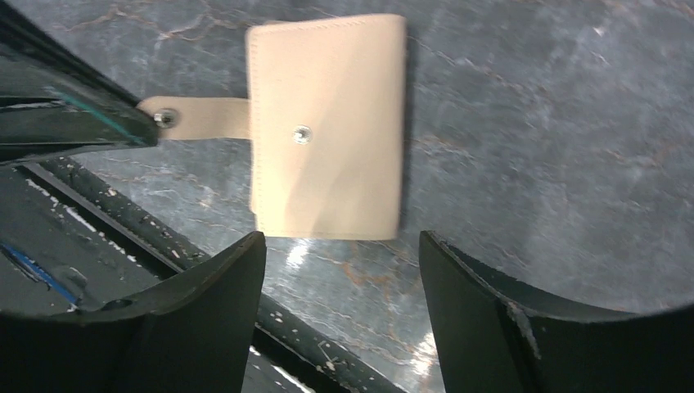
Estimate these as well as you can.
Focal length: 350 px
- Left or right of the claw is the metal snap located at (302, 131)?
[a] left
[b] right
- [a] left
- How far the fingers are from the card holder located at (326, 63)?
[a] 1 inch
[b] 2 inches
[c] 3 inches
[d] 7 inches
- [c] 3 inches
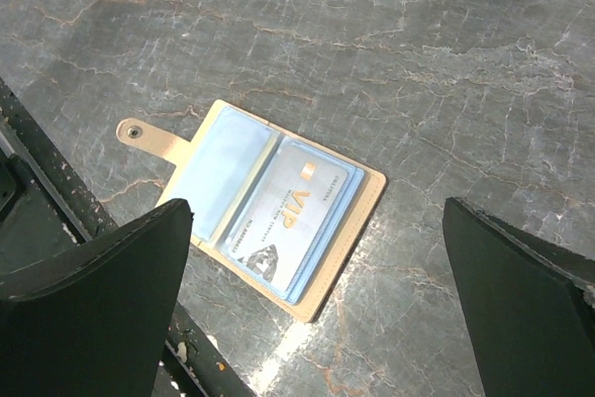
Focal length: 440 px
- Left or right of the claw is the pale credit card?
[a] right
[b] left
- [b] left
